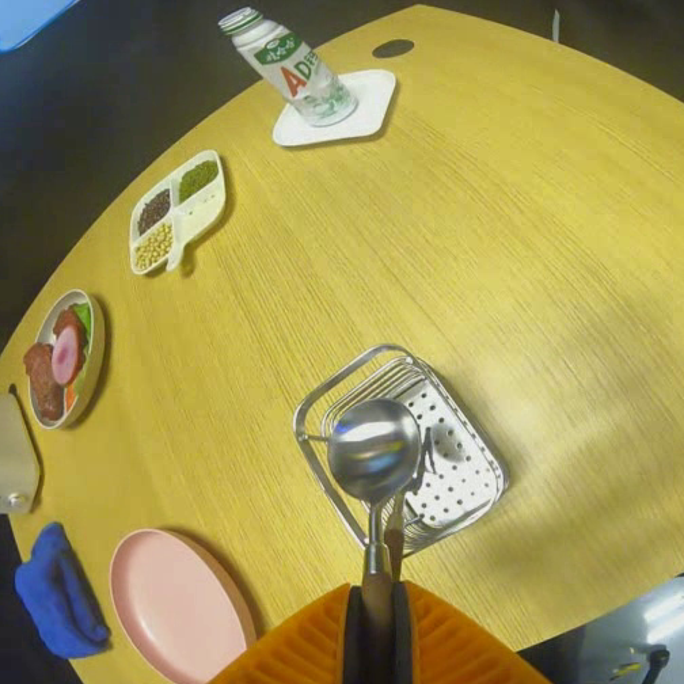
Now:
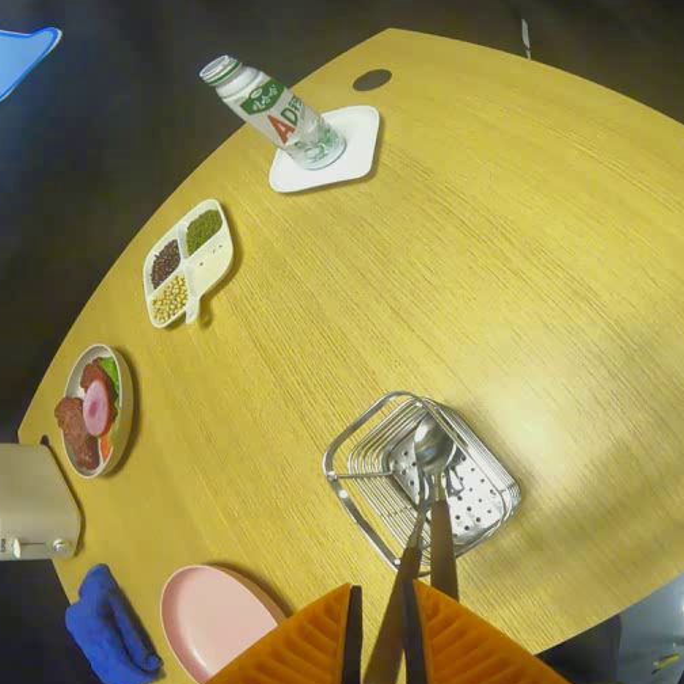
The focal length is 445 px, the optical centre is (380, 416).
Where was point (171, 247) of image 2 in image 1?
[163, 196]
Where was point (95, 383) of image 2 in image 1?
[67, 329]
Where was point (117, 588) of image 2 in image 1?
[69, 549]
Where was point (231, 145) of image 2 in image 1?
[240, 99]
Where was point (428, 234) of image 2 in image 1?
[434, 195]
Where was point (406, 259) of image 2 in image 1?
[408, 219]
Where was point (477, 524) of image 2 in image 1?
[457, 507]
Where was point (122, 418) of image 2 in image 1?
[90, 367]
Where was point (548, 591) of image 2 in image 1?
[530, 585]
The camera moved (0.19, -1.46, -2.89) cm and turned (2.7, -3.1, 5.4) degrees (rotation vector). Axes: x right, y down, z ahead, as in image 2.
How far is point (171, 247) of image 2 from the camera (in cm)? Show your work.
Same point in image 1: (163, 196)
Lens distortion: too large to triangulate
Depth by eye ≈ 53.3 cm
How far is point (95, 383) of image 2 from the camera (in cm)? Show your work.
Same point in image 1: (67, 329)
Lens distortion: too large to triangulate
Depth by eye ≈ 54.1 cm
